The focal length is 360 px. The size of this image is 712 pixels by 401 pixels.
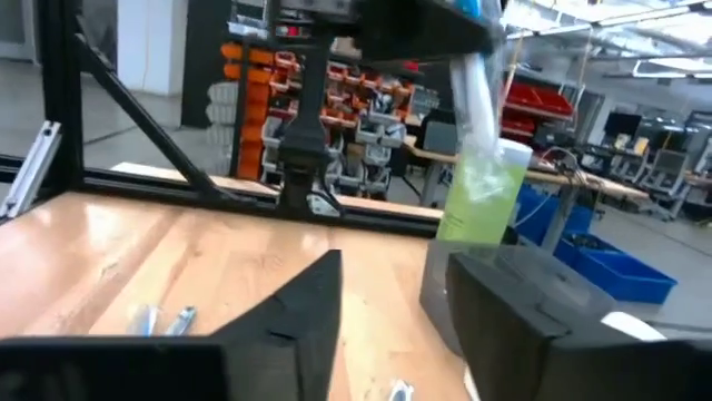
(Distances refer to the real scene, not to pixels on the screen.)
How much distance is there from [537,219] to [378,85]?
1903 millimetres

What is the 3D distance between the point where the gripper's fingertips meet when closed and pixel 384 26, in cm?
16.3

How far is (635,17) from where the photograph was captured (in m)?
4.596

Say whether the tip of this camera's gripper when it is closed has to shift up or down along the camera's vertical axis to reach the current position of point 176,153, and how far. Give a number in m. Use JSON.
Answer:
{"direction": "up", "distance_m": 0.099}

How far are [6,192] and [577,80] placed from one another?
5.849m

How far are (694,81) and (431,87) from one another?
387.8 centimetres

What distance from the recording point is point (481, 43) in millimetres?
185

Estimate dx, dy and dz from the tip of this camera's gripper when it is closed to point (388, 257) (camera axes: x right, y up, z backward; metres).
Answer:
(0.039, -0.069, -0.473)

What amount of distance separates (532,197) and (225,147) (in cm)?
267.6

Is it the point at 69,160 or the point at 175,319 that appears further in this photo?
the point at 69,160

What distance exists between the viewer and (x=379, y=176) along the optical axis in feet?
7.611

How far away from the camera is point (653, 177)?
4819 mm

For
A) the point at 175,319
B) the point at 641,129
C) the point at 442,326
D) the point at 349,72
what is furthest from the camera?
the point at 641,129

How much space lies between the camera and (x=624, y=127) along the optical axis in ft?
15.620

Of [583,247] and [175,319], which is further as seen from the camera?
[583,247]

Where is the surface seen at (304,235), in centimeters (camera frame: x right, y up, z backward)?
(-8.8, -5.3, -59.3)

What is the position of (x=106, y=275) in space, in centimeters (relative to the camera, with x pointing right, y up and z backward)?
(-27.9, -8.0, -39.7)

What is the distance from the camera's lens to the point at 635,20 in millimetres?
4613

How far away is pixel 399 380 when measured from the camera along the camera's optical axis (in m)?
0.339

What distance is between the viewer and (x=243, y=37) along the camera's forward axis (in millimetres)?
2399

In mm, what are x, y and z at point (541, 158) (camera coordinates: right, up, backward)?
(1418, 345, -2784)

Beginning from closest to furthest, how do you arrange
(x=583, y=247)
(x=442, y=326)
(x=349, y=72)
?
(x=442, y=326)
(x=349, y=72)
(x=583, y=247)

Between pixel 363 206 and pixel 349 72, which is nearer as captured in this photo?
pixel 363 206

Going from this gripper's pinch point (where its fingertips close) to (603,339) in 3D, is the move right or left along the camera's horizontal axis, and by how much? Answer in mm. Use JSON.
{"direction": "right", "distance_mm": 29}

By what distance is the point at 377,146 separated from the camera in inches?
87.42

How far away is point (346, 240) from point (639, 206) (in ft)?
18.659

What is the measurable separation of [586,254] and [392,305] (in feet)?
9.281
